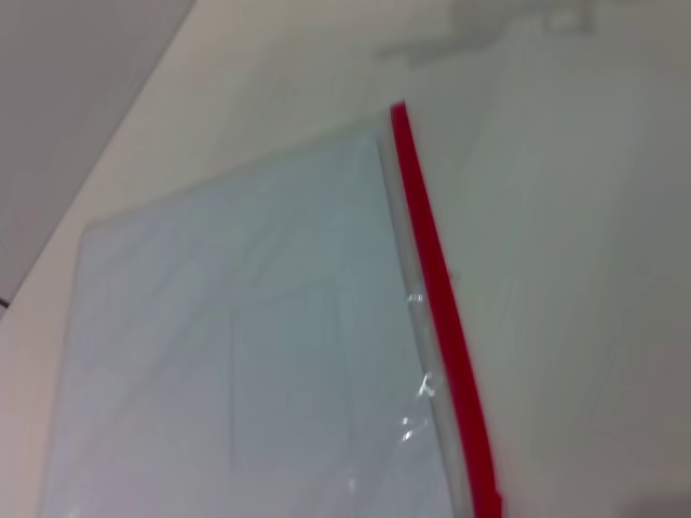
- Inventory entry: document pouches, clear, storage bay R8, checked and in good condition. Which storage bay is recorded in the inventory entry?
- Bay R8
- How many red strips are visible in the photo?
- There is one red strip visible.
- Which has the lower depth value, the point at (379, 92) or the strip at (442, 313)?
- The strip at (442, 313) is nearer.
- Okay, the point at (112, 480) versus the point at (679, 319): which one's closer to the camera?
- Going with the point at (679, 319).
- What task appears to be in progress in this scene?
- Possibly handling a clear plastic pouch
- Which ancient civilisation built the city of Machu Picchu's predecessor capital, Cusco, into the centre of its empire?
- The Inca civilisation made Cusco the centre of its empire.
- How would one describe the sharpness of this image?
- Soft and somewhat blurred
